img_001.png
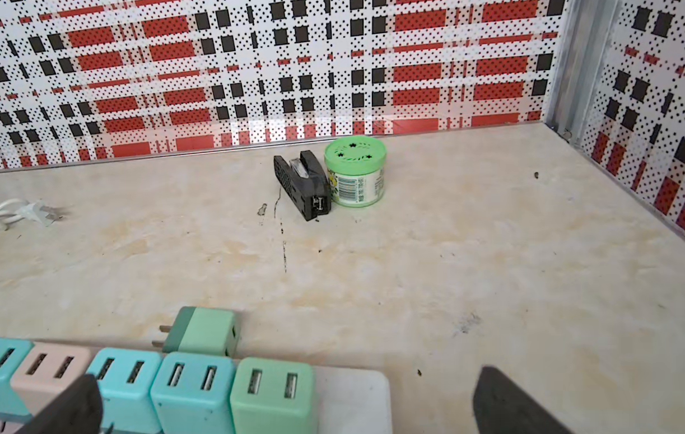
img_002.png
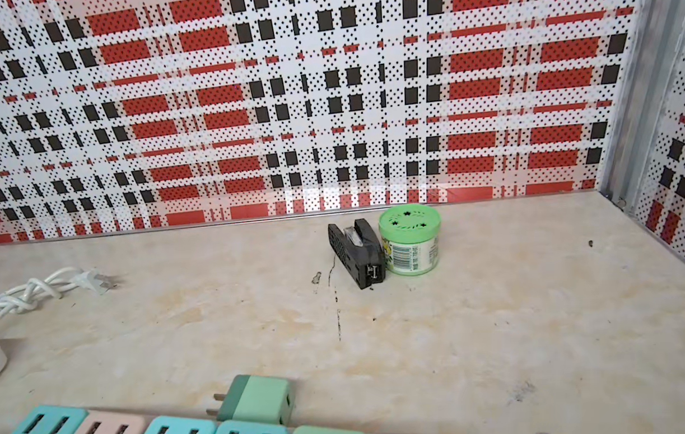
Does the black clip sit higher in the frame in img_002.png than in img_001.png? no
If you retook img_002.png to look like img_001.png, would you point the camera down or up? down
